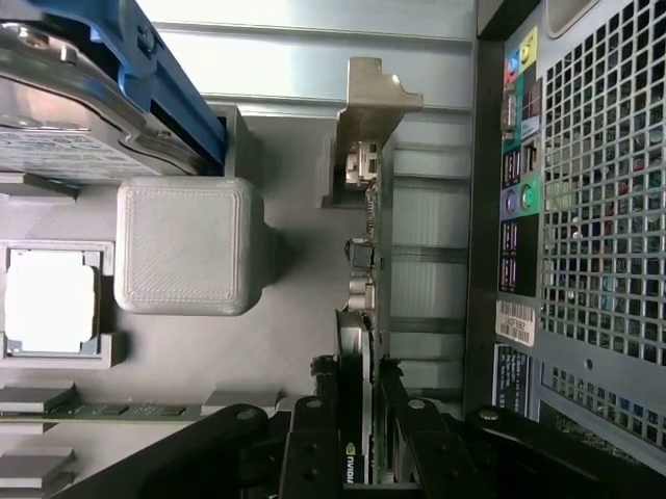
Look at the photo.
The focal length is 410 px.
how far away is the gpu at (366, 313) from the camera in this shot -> Approximately 6.1 inches.
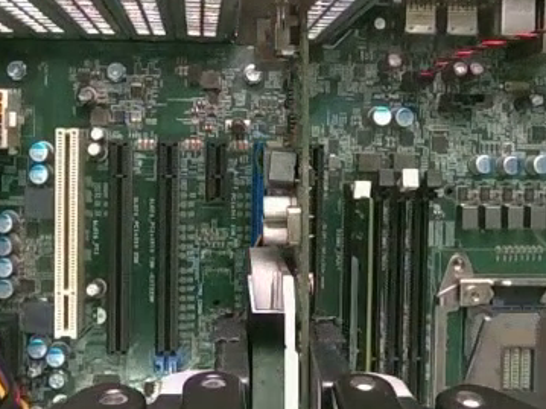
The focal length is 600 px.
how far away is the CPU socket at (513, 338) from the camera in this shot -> Approximately 10.9 inches.
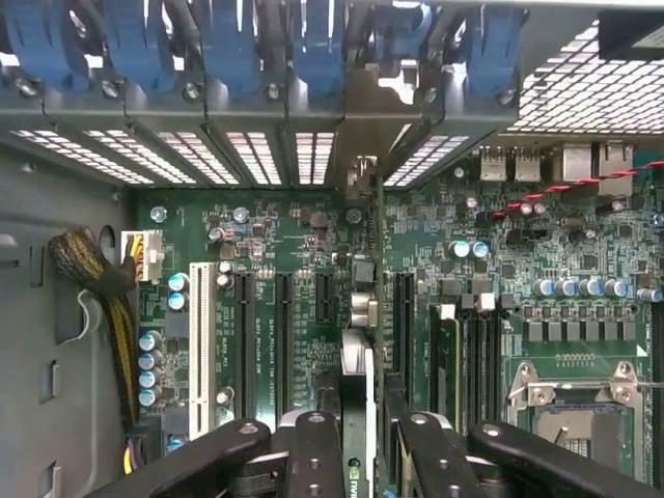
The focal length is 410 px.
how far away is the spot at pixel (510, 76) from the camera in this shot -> Approximately 3.9 inches.
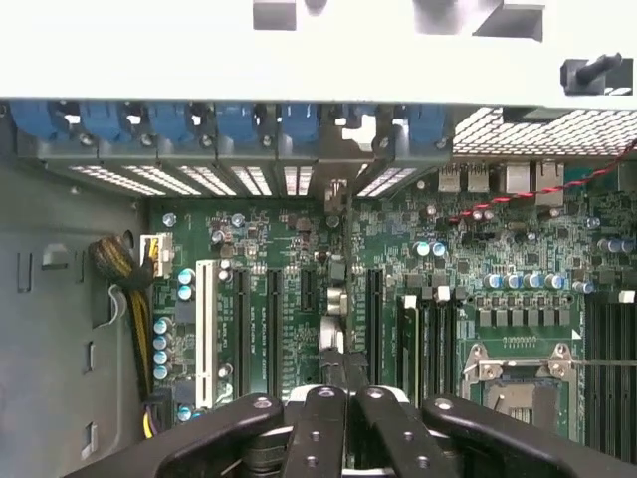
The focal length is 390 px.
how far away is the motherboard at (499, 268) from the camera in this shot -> Approximately 9.8 inches.
